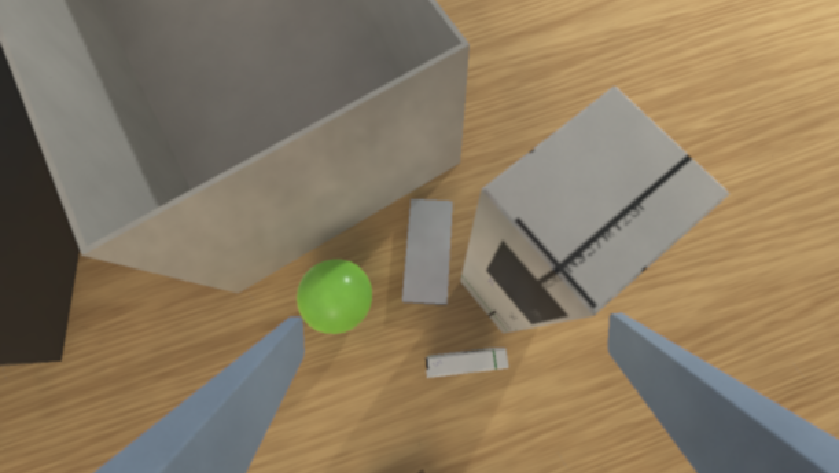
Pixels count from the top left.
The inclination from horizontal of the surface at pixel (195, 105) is 0 degrees.
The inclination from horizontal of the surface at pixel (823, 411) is 0 degrees.
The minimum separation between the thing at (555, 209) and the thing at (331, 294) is 2 in.
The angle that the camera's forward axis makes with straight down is 14 degrees.
